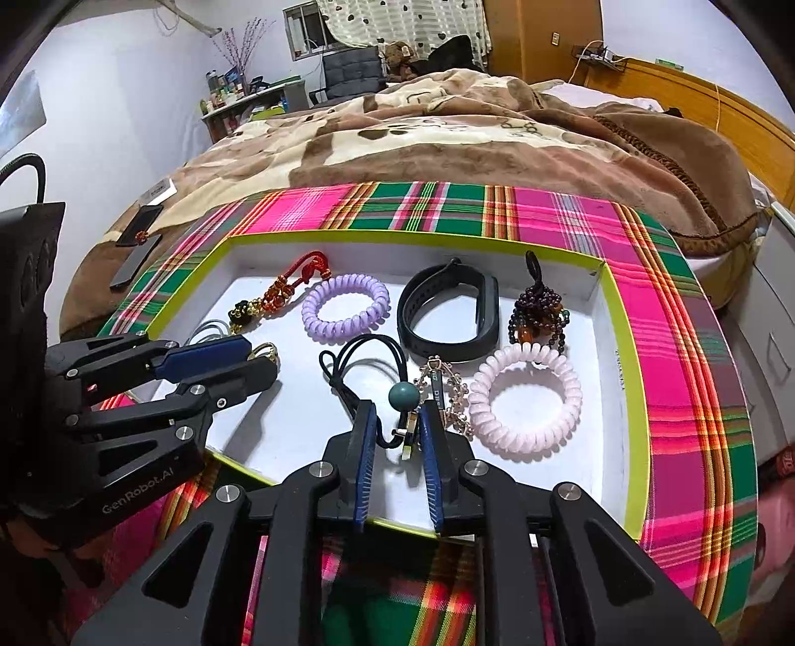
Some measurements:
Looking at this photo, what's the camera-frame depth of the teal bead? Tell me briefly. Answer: 12.1 cm from the camera.
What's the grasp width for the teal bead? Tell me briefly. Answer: Roughly 1.3 cm.
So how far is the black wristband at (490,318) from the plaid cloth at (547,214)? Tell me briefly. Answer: Straight line: 16.4 cm.
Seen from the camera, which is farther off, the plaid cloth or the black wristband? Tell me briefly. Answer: The farther one is the plaid cloth.
